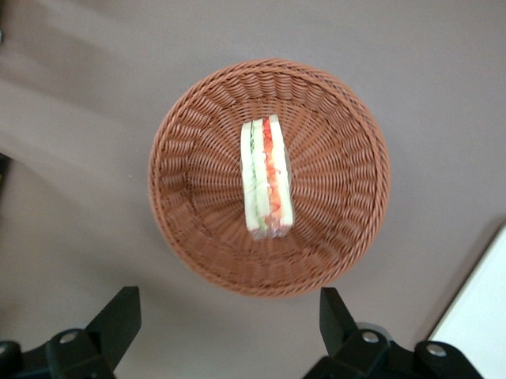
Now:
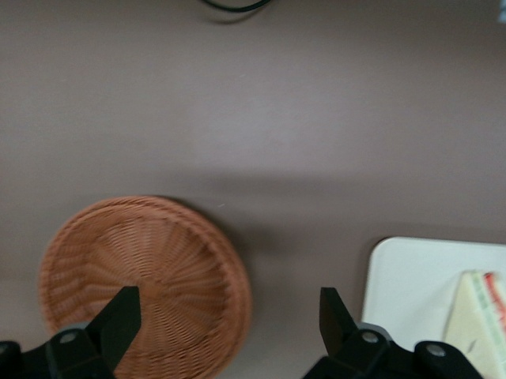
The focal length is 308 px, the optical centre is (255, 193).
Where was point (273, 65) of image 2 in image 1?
out of view
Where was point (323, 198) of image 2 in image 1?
[481, 154]
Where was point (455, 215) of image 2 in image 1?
out of view
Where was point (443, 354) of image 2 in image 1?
on the gripper
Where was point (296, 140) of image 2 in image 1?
[483, 82]
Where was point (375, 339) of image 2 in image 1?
on the gripper
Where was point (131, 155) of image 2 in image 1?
[303, 29]
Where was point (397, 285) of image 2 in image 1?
out of view
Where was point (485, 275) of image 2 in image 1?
out of view
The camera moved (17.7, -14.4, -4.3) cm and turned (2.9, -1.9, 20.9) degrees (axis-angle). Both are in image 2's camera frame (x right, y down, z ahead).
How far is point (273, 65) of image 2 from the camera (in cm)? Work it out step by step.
Same point in image 1: out of view, so can't triangulate
Depth ≈ 41.5 cm
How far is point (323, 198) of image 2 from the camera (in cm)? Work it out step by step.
Same point in image 1: (481, 154)
Lens distortion: small
With the camera's turn undone = (481, 154) rotated by (-2.9, 1.9, -20.9) degrees = (467, 88)
Shift in x = 467 - 323 = 144 px
Pixels from centre = 467 - 255 = 212 px
Depth = (focal length × move right - pixels from centre × move ahead) / shift = (308 × 17.7 - 212 × (-4.3)) / 144 = (5451.6 - (-911.6)) / 144 = 6363.2 / 144 = 44.2 cm
